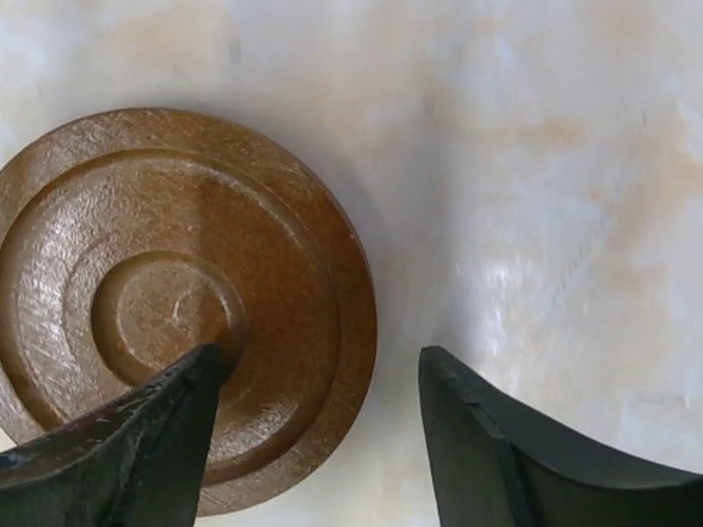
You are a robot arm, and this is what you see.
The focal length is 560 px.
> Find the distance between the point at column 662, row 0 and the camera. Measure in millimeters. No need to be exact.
134 millimetres from the camera.
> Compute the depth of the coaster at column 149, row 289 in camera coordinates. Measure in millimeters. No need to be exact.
Estimated at 144 millimetres.
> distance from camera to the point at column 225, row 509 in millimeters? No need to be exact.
I'd say 153 millimetres.
